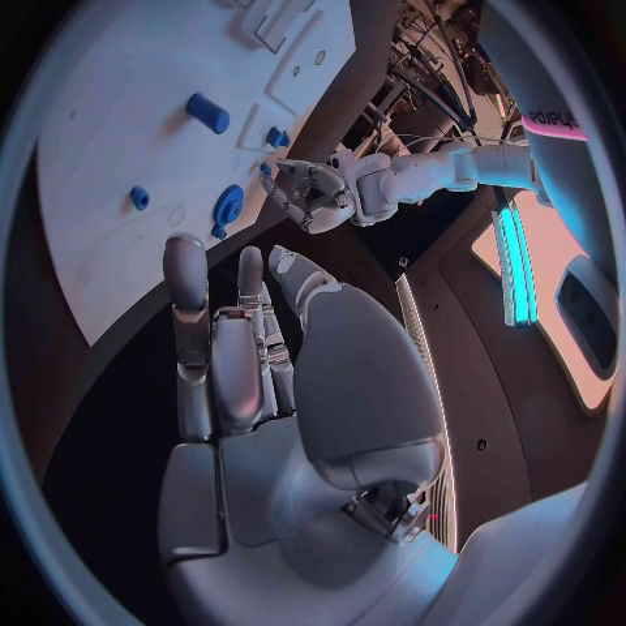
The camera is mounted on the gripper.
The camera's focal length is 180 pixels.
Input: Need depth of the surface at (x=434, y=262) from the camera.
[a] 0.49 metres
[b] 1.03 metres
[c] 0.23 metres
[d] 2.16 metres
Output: [d]
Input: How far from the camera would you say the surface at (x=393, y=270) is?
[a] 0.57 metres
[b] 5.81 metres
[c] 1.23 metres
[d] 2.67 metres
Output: [d]
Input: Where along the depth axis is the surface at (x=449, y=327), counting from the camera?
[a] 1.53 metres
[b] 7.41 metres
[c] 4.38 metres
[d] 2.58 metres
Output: [a]
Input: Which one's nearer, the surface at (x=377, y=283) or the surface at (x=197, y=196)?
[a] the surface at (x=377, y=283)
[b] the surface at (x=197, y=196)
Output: [b]
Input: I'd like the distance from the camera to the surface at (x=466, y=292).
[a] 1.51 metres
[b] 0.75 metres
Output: [a]
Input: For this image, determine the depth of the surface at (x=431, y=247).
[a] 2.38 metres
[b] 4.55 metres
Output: [a]
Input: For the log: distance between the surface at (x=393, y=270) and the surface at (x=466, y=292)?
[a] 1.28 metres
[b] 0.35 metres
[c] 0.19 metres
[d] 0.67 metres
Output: [a]
